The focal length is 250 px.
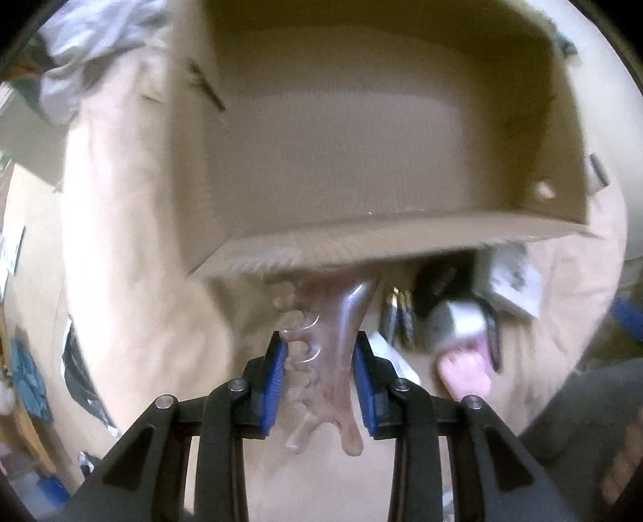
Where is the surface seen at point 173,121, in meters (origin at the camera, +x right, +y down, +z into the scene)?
(-0.141, -0.148, 0.178)

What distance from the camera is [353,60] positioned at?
15.3 centimetres

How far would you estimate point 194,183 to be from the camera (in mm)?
175

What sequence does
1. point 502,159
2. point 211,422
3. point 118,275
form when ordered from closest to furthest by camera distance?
point 211,422
point 118,275
point 502,159

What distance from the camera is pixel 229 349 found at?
16.3 centimetres

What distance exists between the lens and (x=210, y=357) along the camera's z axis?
0.161 m

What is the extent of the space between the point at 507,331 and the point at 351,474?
0.662ft

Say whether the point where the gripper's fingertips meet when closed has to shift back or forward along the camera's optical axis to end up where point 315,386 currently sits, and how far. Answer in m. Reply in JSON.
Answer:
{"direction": "back", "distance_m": 0.025}

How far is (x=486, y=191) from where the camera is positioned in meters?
0.186

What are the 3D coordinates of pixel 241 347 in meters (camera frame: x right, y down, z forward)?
(-0.055, 0.053, 0.164)

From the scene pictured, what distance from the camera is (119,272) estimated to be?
0.160 metres

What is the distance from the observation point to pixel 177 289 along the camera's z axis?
164 mm

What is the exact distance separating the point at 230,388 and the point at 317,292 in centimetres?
5.4

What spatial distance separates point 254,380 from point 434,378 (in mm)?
163

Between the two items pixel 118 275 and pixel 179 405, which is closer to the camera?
pixel 179 405

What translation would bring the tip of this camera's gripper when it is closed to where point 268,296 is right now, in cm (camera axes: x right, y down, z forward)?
(-3.5, -1.8, 4.1)

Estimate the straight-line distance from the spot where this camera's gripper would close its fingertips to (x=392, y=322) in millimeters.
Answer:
74

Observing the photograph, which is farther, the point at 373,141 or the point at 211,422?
the point at 373,141

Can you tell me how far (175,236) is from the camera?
0.553 feet

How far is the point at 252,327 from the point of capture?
0.548 feet

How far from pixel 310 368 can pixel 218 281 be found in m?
0.100

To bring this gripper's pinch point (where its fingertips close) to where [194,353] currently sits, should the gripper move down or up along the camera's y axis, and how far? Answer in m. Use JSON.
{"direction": "down", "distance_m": 0.024}

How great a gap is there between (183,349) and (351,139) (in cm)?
20.4

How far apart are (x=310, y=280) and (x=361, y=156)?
118 millimetres

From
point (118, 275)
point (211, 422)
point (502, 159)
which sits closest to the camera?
point (211, 422)

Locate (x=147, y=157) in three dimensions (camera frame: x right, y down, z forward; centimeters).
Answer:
(-16.0, -10.8, 17.3)

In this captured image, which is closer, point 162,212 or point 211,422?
point 211,422
